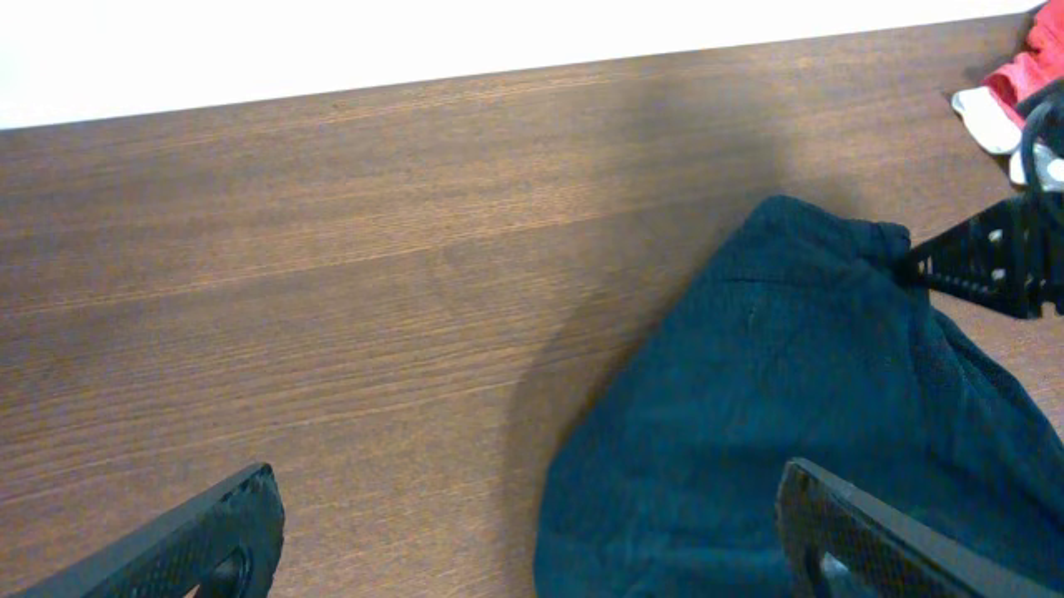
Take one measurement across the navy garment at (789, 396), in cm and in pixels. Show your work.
Real size ≈ 27.2 cm
Opposite edges: (602, 398), (1026, 395)
Size in pixels = √((1026 − 602)² + (398 − 395)²) = 424 px
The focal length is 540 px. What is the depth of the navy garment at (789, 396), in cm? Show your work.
Depth = focal length × real size ÷ size in pixels = 540 × 27.2 ÷ 424 = 34.6 cm
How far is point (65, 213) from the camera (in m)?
0.354
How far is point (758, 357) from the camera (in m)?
0.339
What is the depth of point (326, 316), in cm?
34.9
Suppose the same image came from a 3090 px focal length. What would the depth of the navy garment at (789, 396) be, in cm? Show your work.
Depth = focal length × real size ÷ size in pixels = 3090 × 27.2 ÷ 424 = 198.2 cm
